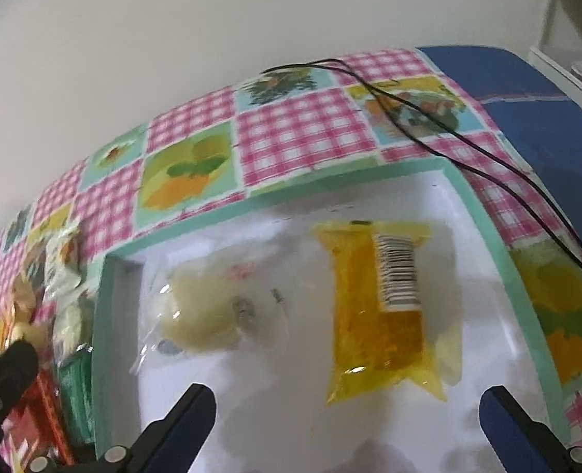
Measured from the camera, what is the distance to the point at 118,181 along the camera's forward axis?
353mm

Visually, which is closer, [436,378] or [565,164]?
[436,378]

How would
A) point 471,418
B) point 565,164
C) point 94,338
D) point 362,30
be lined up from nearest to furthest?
point 471,418 < point 94,338 < point 565,164 < point 362,30

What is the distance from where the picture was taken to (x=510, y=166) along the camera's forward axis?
22.5cm

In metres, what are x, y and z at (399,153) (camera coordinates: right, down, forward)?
(0.094, -0.078, 0.269)

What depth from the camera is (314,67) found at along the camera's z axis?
1.256 ft

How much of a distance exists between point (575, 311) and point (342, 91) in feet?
1.045

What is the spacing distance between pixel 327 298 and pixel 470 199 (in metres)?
0.122

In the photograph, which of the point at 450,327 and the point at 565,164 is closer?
the point at 450,327

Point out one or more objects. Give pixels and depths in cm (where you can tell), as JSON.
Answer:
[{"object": "clear-wrapped pale round pastry", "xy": [201, 314]}, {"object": "black cable", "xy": [469, 146]}, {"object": "barcode", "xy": [397, 273], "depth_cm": 15.2}]

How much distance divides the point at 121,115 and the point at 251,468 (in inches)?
18.44

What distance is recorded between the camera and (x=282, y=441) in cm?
16.2

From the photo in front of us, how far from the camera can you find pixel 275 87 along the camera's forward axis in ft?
1.220

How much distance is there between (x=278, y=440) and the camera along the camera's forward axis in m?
0.163

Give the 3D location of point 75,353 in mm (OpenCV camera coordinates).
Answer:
(-193, 88, 219)

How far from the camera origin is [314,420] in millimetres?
165

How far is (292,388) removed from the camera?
7.04 inches

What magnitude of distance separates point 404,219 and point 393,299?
96mm
